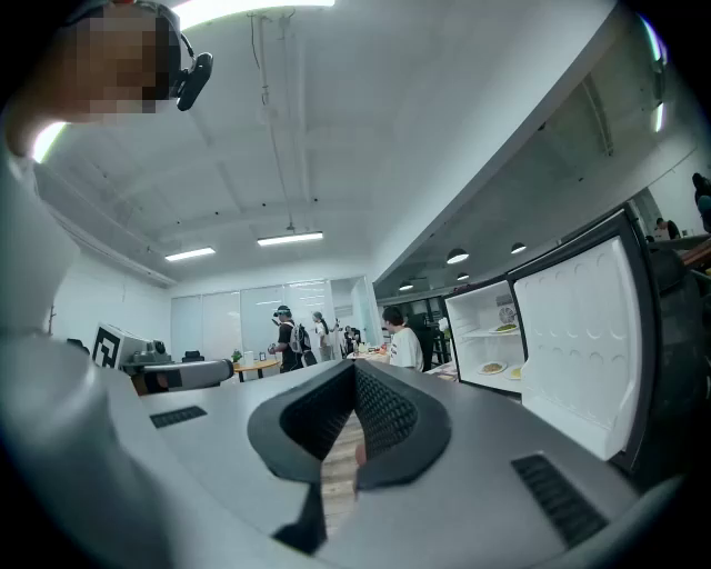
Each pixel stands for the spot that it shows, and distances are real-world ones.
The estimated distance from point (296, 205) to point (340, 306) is 2.6m.
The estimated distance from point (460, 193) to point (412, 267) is 4.2m.
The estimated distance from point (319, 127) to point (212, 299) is 4.3m.
